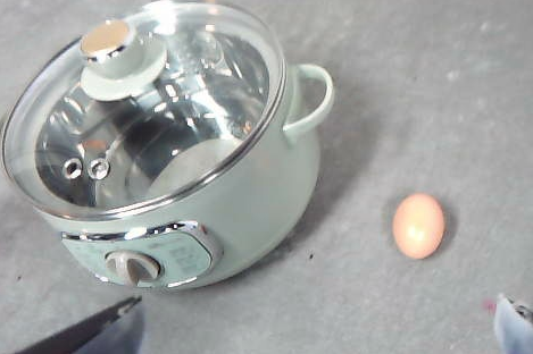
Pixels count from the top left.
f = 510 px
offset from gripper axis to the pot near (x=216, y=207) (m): left by 0.084, then down by 0.059
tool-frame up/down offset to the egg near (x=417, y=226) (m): down by 0.089
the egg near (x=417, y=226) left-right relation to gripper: right
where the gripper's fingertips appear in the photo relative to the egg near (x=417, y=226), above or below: below
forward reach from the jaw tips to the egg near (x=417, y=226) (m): 0.267
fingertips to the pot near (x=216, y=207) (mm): 254
